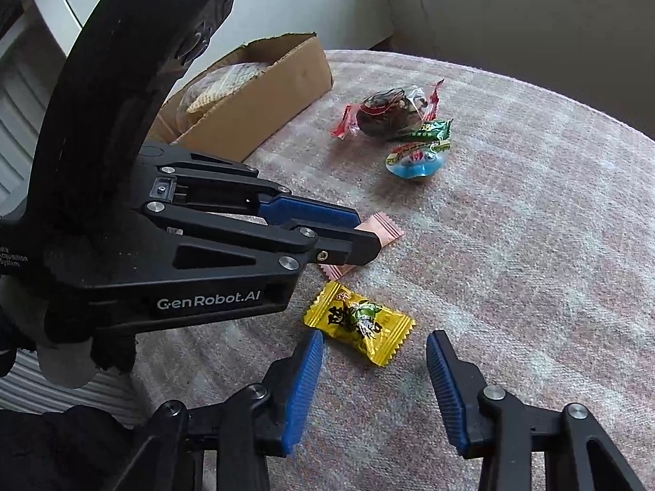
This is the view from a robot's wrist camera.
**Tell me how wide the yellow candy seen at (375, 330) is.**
Approximately 2.3cm.

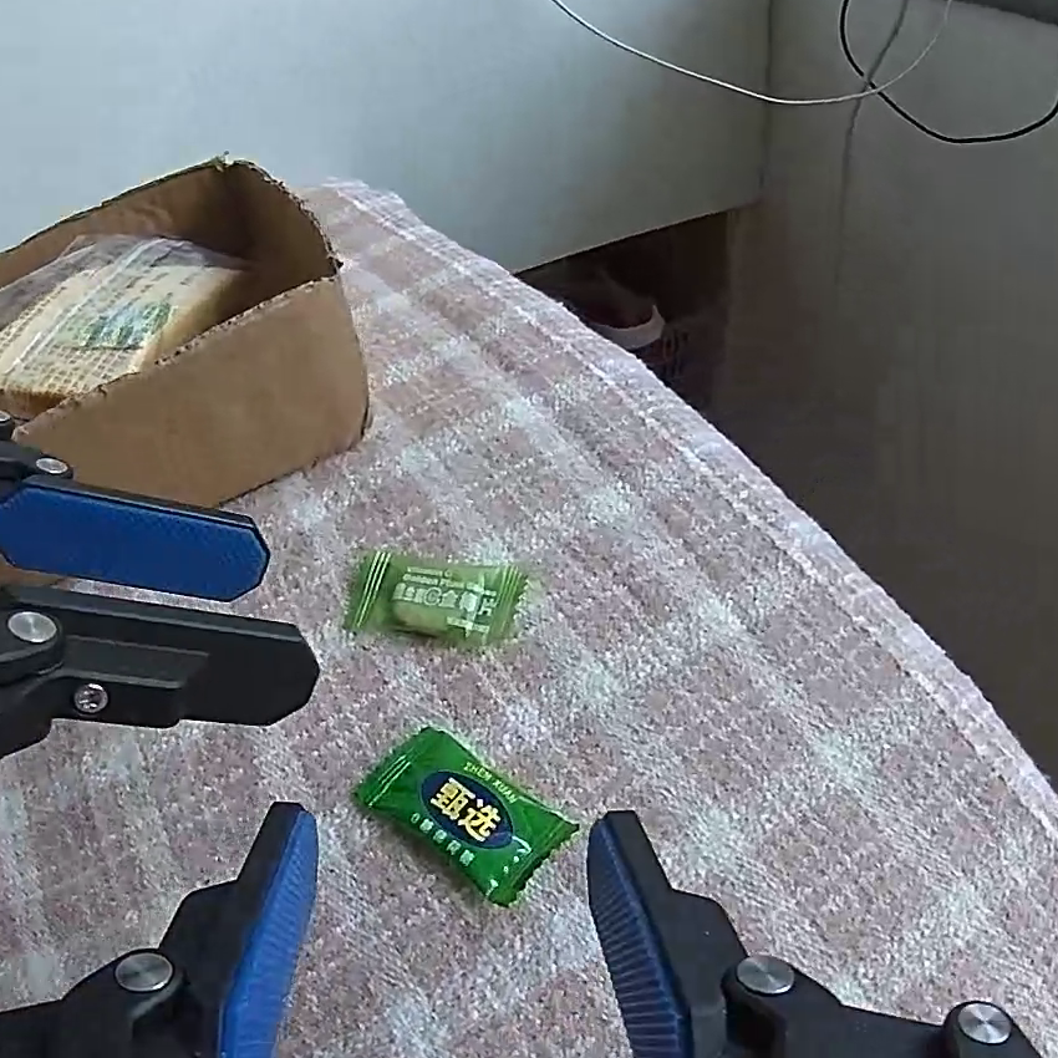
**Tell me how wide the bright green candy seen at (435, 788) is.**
Approximately 2.1cm.

